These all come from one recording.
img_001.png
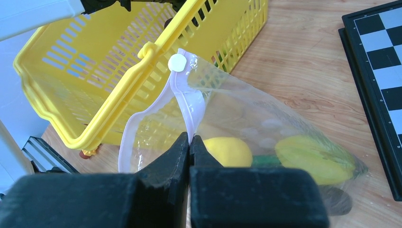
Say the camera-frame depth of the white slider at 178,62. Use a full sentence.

From the lens, the white slider at 178,62 is about 15.5 cm away.

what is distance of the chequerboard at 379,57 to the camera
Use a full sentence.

In camera coordinates, the chequerboard at 379,57 has a depth of 32.6 cm.

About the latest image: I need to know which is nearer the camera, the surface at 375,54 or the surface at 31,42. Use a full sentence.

Checking the surface at 375,54 against the surface at 31,42, the one with less depth is the surface at 375,54.

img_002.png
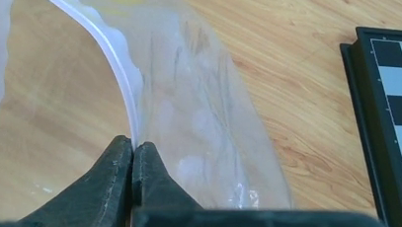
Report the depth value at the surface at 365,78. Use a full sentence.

The depth of the surface at 365,78 is 49.1 cm.

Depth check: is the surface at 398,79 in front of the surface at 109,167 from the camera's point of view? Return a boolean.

False

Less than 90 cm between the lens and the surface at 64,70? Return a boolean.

True

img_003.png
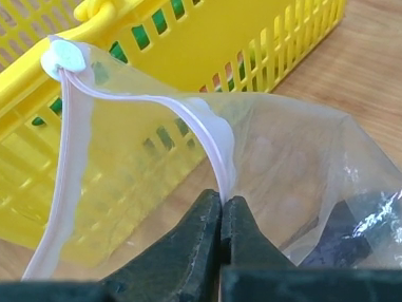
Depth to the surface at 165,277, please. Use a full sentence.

The estimated depth of the surface at 165,277 from the camera is 8.1 cm.

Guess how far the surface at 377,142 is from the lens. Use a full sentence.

Judging by eye, the surface at 377,142 is 42.6 cm from the camera.

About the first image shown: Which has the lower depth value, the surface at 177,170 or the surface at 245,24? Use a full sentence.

Measured from the camera, the closer of the surface at 177,170 and the surface at 245,24 is the surface at 177,170.

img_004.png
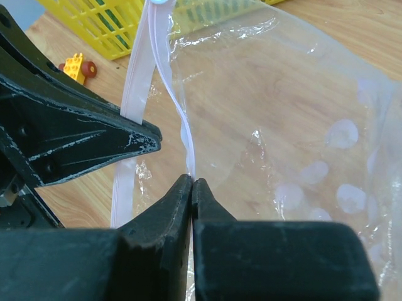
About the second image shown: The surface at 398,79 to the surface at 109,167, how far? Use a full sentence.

The distance separating the surface at 398,79 and the surface at 109,167 is roughly 45.0 cm.

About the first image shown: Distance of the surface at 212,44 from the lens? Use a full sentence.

The surface at 212,44 is at a depth of 34.6 cm.

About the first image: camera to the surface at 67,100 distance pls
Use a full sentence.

The depth of the surface at 67,100 is 34.5 cm.

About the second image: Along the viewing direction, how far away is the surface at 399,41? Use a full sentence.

The surface at 399,41 lies at roughly 51.5 cm from the camera.

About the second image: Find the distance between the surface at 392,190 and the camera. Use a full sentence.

Judging by eye, the surface at 392,190 is 44.1 cm from the camera.

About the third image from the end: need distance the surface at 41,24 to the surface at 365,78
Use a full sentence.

The actual distance between the surface at 41,24 and the surface at 365,78 is close to 36.5 cm.

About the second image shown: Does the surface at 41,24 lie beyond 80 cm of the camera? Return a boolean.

False

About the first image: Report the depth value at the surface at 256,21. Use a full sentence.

The distance from the camera to the surface at 256,21 is 43.1 cm.

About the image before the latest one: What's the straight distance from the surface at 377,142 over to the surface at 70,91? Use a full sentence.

The distance separating the surface at 377,142 and the surface at 70,91 is roughly 33.5 cm.

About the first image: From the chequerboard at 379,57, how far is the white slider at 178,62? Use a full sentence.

Going straight from the chequerboard at 379,57 to the white slider at 178,62 covers 35.6 cm.

